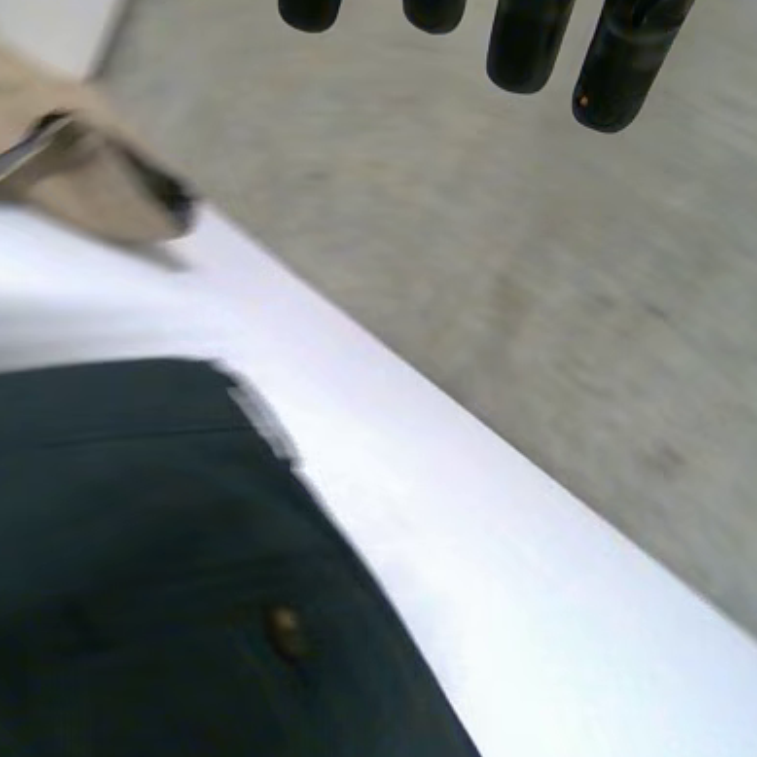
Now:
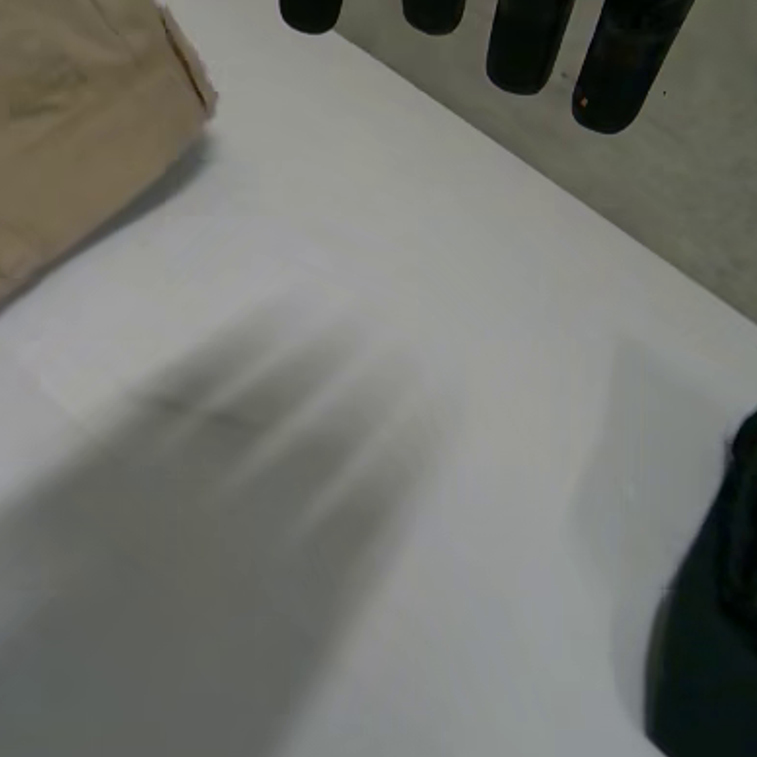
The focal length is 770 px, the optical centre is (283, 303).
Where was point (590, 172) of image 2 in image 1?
[692, 551]
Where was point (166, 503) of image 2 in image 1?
out of view
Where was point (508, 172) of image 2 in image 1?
[606, 549]
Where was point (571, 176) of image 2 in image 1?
[670, 552]
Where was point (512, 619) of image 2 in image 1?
out of view
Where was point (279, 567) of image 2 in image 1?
out of view
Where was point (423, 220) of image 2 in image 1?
[531, 642]
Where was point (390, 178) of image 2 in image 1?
[492, 580]
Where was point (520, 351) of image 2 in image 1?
out of view
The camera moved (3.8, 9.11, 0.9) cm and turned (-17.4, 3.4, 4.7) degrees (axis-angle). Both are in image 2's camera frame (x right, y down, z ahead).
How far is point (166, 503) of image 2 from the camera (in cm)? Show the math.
Match in image 1: out of view, so can't triangulate
Depth by eye ≈ 22.1 cm
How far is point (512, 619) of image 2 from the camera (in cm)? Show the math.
Match in image 1: out of view, so can't triangulate
Depth by eye ≈ 24.7 cm
